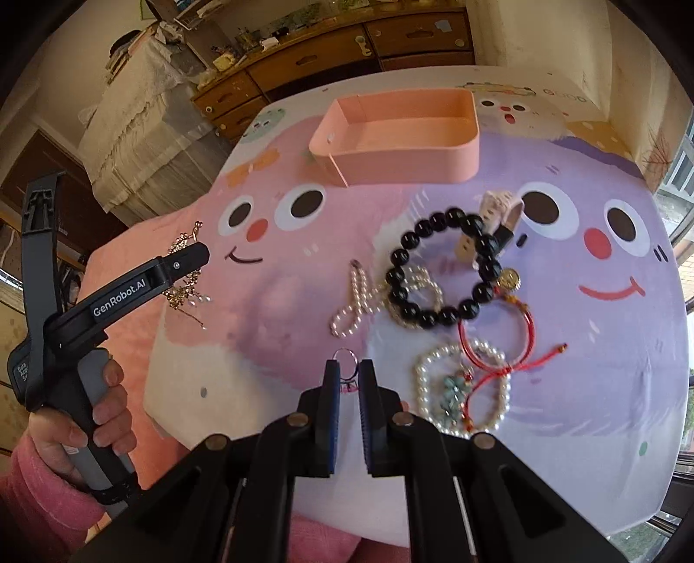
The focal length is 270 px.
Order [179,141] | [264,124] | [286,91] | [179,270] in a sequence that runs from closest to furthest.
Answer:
[179,270]
[264,124]
[286,91]
[179,141]

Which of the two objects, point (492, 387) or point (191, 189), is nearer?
point (492, 387)

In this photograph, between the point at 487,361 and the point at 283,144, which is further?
the point at 283,144

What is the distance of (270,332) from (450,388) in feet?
0.554

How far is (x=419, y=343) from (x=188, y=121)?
1457 mm

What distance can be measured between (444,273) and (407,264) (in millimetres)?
32

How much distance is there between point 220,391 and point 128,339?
632 mm

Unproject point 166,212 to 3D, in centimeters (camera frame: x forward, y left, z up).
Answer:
(146.6, 126.6, 59.9)

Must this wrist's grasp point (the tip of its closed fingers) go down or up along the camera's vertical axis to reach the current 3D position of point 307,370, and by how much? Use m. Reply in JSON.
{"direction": "down", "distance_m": 0.025}

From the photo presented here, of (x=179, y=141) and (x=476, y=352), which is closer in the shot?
(x=476, y=352)

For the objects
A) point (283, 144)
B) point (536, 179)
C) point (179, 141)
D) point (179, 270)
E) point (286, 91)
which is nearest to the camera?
point (179, 270)

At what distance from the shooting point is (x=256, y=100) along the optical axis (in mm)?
861

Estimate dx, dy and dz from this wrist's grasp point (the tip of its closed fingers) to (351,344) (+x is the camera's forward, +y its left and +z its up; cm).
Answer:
(8.3, -0.2, -0.1)

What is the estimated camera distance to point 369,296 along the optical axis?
0.220 m

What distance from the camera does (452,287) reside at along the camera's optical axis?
19.7cm

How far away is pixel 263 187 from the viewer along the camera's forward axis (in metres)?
0.337

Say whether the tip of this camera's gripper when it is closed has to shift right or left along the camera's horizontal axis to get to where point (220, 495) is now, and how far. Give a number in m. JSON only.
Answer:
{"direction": "left", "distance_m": 0.032}

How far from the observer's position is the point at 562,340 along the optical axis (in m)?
0.149

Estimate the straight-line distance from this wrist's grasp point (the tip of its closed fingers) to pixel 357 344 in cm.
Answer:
8.2

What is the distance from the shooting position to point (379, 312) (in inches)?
8.39

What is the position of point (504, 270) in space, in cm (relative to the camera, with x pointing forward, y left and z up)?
(18.0, -12.2, 2.2)

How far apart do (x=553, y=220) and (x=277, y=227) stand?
0.958 ft

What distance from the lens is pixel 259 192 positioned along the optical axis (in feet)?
1.106

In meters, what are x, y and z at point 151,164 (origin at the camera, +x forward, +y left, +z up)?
(1.075, 1.140, 0.780)

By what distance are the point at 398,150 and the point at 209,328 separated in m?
0.279

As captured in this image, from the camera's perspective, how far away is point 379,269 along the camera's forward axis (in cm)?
22.6

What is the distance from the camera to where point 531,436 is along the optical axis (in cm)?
13.6
